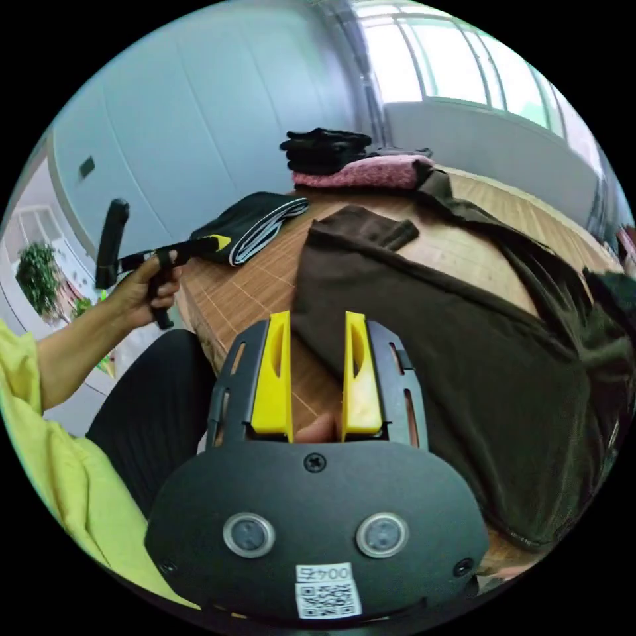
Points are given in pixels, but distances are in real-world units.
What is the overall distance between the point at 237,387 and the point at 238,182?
1.393m

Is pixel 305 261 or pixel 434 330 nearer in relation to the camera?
pixel 434 330

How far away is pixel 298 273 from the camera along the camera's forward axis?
343 mm

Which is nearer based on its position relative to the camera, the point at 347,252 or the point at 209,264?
the point at 347,252

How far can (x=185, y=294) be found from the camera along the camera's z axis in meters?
0.433

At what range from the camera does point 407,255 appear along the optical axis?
1.107 feet

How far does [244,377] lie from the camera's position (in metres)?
0.075

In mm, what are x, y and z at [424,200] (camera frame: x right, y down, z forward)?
(300, -352, 410)

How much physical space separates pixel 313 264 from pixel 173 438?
0.414 meters

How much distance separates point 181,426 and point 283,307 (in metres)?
0.287

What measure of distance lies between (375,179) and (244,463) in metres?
0.730

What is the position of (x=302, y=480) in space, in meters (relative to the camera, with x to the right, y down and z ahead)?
(-0.005, 0.043, 0.040)

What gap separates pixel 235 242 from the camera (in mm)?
412

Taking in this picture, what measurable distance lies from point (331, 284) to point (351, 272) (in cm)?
4.5

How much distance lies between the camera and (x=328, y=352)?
0.223 meters

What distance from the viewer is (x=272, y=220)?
471 mm

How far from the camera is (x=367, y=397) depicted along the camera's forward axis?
0.224 ft

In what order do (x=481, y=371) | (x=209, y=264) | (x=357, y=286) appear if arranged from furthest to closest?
(x=209, y=264) → (x=357, y=286) → (x=481, y=371)

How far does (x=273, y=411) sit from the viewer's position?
6.4 cm

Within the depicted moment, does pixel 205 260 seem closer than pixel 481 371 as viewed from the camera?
No

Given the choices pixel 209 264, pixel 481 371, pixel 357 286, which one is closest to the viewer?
pixel 481 371

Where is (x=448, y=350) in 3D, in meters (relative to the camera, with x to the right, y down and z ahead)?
(0.162, 0.033, 0.200)

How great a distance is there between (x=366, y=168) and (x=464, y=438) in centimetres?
74.9
